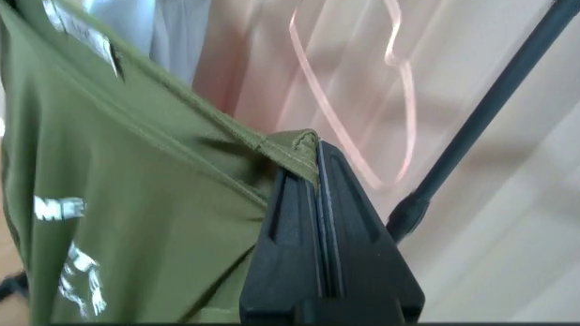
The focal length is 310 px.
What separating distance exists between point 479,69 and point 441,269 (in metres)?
0.429

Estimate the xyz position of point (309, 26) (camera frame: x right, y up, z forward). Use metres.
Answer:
(0.035, 0.247, 0.550)

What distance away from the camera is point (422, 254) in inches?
26.53

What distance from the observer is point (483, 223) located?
1.968ft

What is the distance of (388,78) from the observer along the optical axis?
54.9 centimetres

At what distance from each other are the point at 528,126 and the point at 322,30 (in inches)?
15.40

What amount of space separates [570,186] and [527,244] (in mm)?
136

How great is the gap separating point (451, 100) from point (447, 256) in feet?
1.117

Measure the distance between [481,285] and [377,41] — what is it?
56.0cm

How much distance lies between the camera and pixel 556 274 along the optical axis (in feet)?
1.933

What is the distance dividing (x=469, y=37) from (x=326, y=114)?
27.4cm

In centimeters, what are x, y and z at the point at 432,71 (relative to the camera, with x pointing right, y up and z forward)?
(24.6, 15.8, 52.3)

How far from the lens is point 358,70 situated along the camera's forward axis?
0.558 m

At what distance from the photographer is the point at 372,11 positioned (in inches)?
20.14

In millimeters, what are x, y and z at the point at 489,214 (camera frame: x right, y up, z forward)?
(390, -102, 590)

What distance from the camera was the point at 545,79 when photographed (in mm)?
479

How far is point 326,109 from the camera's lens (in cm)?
61.1

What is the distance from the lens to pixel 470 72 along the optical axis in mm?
504
